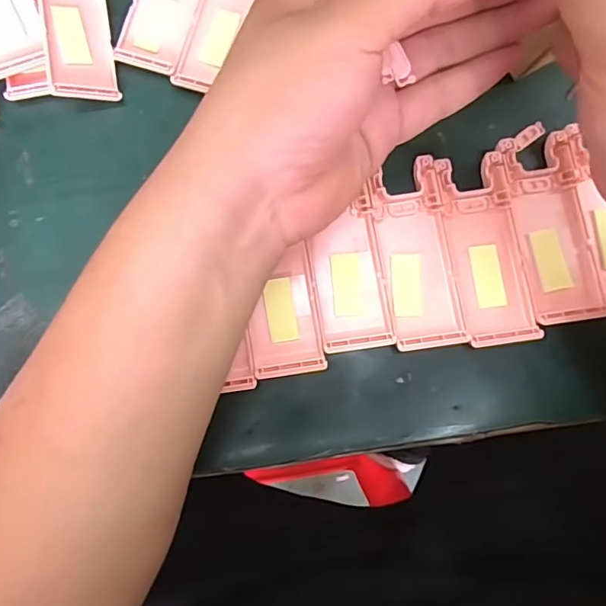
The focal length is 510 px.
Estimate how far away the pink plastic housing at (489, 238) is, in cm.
27.8
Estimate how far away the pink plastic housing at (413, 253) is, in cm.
27.9
